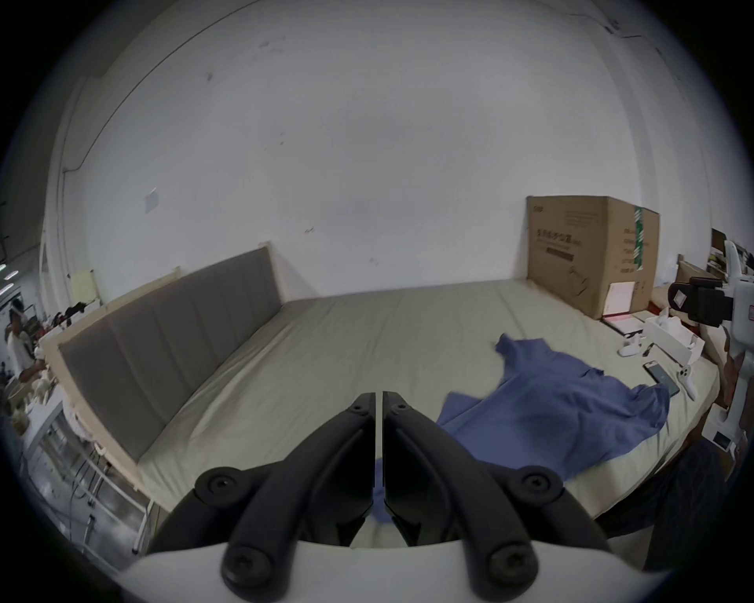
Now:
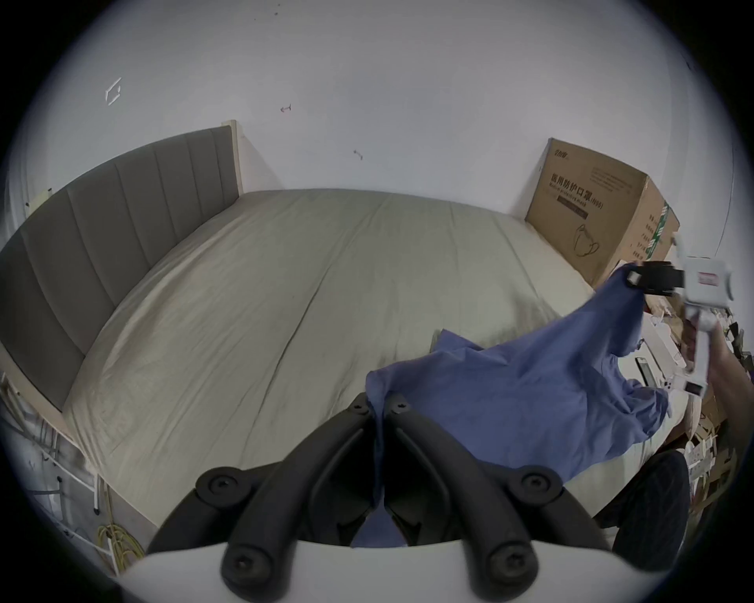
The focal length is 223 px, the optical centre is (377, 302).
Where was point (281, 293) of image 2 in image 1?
[336, 382]
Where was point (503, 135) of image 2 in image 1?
[486, 211]
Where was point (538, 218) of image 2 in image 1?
[537, 273]
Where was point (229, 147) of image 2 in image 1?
[269, 265]
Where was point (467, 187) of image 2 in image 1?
[469, 266]
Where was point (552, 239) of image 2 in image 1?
[551, 287]
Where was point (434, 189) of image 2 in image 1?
[441, 275]
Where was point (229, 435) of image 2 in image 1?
hidden
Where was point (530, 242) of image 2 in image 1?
[529, 298]
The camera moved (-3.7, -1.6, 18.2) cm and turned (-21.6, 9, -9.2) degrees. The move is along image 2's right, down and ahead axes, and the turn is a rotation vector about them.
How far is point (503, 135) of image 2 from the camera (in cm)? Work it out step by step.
In image 1: (486, 211)
Lens distortion: too large to triangulate
Depth ≈ 72.9 cm
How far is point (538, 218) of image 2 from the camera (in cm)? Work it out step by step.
In image 1: (537, 273)
Lens distortion: too large to triangulate
Depth ≈ 89.7 cm
